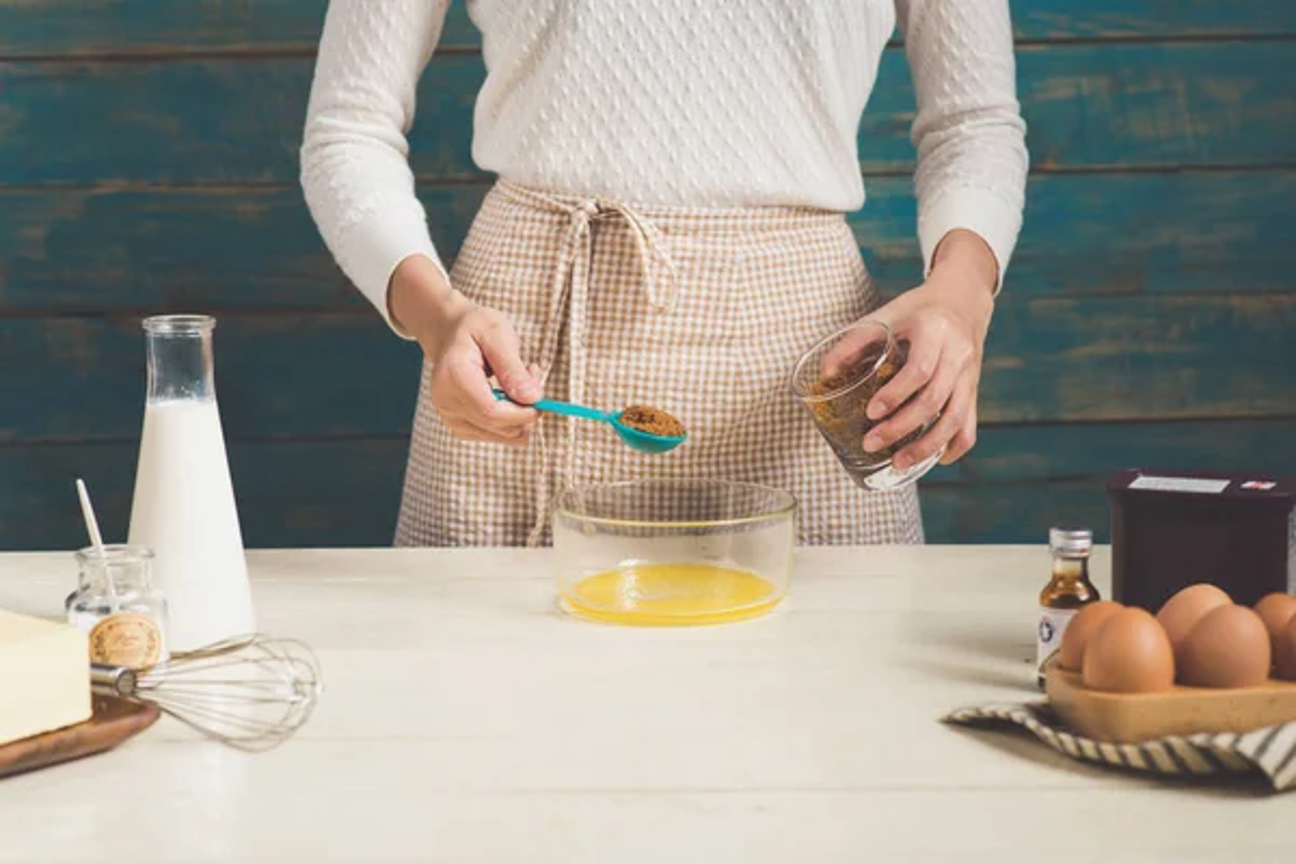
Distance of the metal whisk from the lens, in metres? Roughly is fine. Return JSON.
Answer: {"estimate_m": 1.4}
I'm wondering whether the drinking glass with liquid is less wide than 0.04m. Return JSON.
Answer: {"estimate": false}
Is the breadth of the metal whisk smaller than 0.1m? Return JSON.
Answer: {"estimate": true}
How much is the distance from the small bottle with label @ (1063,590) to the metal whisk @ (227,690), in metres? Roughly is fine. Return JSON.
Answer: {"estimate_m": 0.5}
